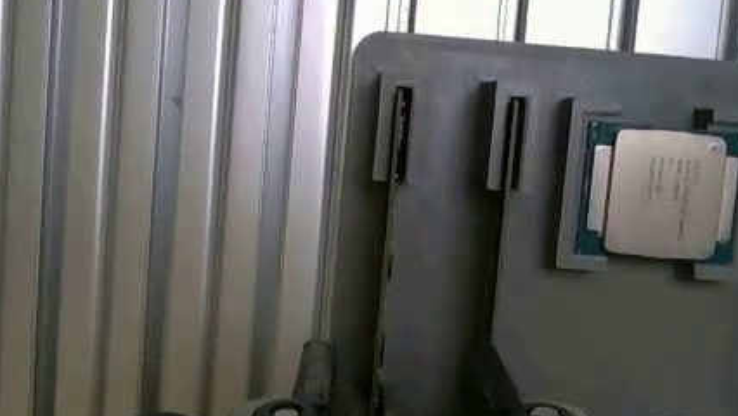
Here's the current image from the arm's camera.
### Can I get the width of the processor chip seen at column 666, row 208 (cm)? Answer in JSON.
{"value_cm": 3.8}

### Give me the depth of the processor chip seen at column 666, row 208. Report lengths in cm. Answer in JSON.
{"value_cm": 22.5}

